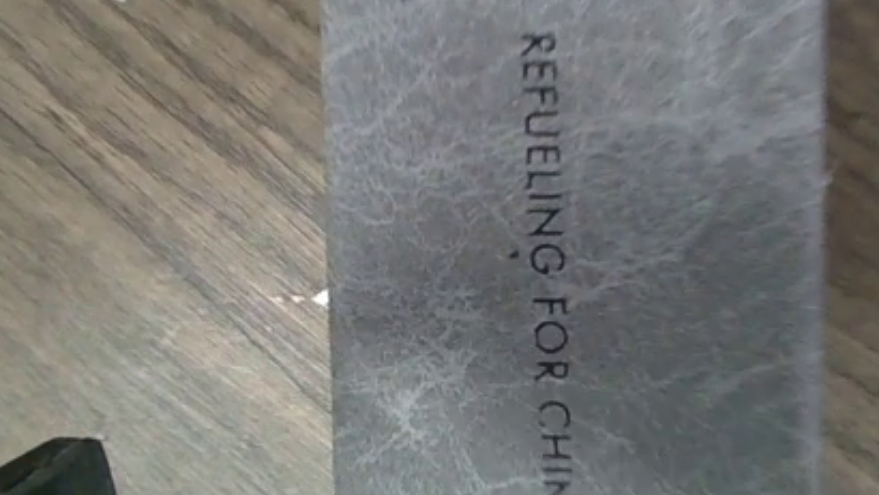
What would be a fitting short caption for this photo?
A grey item with dark printed lettering rests on a wood-grain surface.

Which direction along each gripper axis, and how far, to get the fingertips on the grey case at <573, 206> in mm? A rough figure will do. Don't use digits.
ten millimetres to the right, then twenty-three millimetres up, then twenty-six millimetres forward

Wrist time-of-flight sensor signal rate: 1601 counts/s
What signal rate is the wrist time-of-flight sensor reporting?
The sensor is reporting a signal rate of 1601 counts/s.

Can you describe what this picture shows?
A flat grey object with pale, wispy streaks and sideways black lettering starting "REFUELING FOR CHIN" lies on a brown wood-grain surface, with a black shape in the bottom-left corner.

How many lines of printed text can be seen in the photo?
There is one line of printed text.

